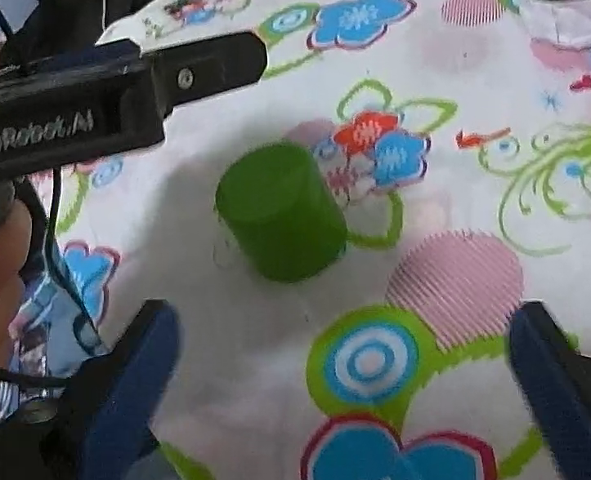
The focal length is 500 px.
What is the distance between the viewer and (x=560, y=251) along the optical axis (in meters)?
0.201

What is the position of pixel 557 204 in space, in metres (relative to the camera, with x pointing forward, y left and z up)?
(0.214, -0.123, 0.014)

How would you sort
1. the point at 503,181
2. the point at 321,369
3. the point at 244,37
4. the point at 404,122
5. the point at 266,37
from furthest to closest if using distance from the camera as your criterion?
1. the point at 266,37
2. the point at 404,122
3. the point at 503,181
4. the point at 321,369
5. the point at 244,37

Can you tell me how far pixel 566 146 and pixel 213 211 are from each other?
20.1cm

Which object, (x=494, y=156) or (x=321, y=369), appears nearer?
(x=321, y=369)

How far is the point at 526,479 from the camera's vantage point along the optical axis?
15.5 cm

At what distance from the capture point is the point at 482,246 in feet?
0.715

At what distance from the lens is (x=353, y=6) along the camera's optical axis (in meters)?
0.386

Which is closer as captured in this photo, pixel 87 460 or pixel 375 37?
pixel 87 460

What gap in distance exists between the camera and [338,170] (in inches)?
10.96

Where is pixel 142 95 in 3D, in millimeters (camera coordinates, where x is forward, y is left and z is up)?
(103, 34, 31)

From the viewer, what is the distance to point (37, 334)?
0.731 m

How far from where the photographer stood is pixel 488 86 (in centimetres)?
27.6

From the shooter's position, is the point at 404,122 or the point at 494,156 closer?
the point at 494,156

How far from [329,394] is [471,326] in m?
0.065

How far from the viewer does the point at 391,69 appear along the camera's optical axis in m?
0.317

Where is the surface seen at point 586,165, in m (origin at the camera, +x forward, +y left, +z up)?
(0.220, -0.145, 0.034)

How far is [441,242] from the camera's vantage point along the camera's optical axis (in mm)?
228

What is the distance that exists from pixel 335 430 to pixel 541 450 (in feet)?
0.265

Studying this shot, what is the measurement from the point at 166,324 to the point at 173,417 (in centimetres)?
13.4

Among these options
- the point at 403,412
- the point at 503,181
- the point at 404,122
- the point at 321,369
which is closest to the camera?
the point at 403,412

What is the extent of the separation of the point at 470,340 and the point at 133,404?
0.147 metres

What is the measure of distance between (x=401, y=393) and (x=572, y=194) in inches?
4.85
